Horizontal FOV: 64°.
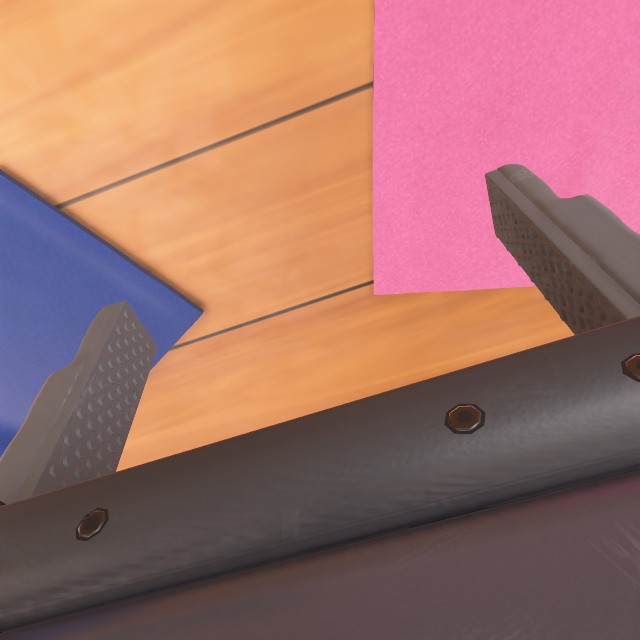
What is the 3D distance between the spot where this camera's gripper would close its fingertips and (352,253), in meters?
0.158

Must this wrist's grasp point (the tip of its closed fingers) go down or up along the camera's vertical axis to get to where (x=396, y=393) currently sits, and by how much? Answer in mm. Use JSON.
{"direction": "down", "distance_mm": 26}

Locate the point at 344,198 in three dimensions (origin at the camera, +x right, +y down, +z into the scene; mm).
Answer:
(14, -68, 290)

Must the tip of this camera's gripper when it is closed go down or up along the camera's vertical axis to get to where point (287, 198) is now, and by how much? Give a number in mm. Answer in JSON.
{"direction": "up", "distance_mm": 52}

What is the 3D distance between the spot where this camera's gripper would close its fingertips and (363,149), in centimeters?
14.4

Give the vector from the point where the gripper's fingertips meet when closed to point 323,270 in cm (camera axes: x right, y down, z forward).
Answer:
(0.6, -1.4, 16.0)

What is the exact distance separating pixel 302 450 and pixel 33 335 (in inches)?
12.45

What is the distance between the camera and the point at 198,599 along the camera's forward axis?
5.4 centimetres

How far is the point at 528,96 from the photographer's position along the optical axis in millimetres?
263

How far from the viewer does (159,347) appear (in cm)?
33.5

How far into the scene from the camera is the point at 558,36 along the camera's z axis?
0.814 ft

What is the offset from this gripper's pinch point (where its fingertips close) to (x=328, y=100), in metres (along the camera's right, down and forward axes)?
(0.008, -0.095, 0.105)

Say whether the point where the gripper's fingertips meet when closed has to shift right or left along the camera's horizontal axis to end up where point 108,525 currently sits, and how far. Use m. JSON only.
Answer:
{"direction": "left", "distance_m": 0.024}

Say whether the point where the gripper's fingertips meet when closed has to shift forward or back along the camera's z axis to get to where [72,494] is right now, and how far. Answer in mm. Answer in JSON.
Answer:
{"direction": "back", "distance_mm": 81}

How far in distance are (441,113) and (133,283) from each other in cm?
19.8

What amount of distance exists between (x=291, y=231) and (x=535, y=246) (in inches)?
7.79

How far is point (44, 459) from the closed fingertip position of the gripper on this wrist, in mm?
85

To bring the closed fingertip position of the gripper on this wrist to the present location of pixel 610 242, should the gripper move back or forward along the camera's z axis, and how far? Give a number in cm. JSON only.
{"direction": "back", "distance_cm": 5.8}

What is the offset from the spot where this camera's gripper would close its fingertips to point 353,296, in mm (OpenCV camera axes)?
(25, 1, 172)

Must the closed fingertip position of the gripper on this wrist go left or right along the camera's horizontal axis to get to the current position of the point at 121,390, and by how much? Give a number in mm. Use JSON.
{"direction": "left", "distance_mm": 50}
